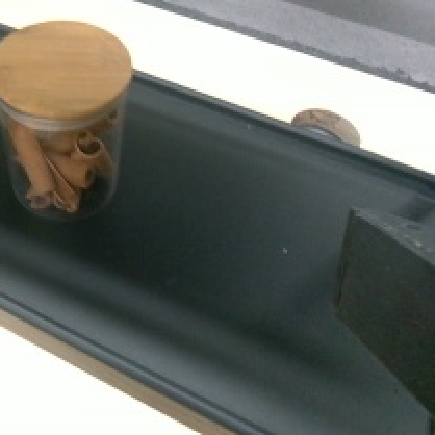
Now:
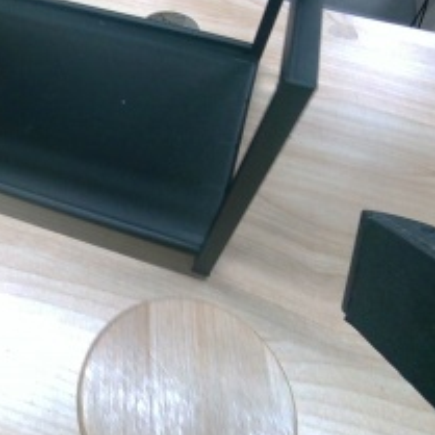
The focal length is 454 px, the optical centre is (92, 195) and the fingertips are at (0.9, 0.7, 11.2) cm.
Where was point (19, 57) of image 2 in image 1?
[151, 167]
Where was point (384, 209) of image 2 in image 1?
out of view
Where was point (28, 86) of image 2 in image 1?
[164, 212]
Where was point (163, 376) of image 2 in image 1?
out of view
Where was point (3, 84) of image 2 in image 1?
[134, 205]
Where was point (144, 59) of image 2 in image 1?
[306, 186]
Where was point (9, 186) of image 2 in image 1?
[143, 370]
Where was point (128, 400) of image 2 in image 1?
out of view
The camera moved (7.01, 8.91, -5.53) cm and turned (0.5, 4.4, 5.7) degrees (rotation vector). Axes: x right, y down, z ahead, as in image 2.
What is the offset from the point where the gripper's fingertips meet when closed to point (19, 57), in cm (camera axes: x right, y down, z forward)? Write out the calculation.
Match in image 1: (151, 167)
Lens distortion: small
Corrected for the turn = (151, 167) rotated by (-0.5, -4.4, -5.7) degrees = (113, 167)
Shift in y = 167 − 57 = 110 px
Pixels from centre = 167 − 195 = -28 px
Depth = (focal length × move down − pixels from centre × move ahead) / shift = (454 × 8.91 − (-28) × (-5.53)) / 110 = (4045.14 − 154.84) / 110 = 3890.3 / 110 = 35.4 cm
Right of the camera = (x − centre x) × depth / focal length = (19 − 92) × 35.4 / 454 = -5.7 cm
Down from the camera = (y − centre y) × depth / focal length = (57 − 195) × 35.4 / 454 = -10.8 cm
From the fingertips = (right, down, depth) − fingertips = (-5.7, -10.8, 35.4) − (0.9, 0.7, 11.2) = (-6.6, -11.5, 24.2) cm
Would the fingertips close on that exact spot? no
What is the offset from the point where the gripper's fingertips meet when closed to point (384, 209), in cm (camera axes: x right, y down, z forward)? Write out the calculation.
Match in image 1: out of view, so can't triangulate
Depth ≈ 28.9 cm
Right of the camera = (x − centre x) × depth / focal length = (384 − 92) × 28.9 / 454 = 18.6 cm
Down from the camera = (y − centre y) × depth / focal length = (209 − 195) × 28.9 / 454 = 0.9 cm
From the fingertips = (right, down, depth) − fingertips = (18.6, 0.9, 28.9) − (0.9, 0.7, 11.2) = (17.7, 0.2, 17.7) cm
Would the fingertips close on that exact spot? no
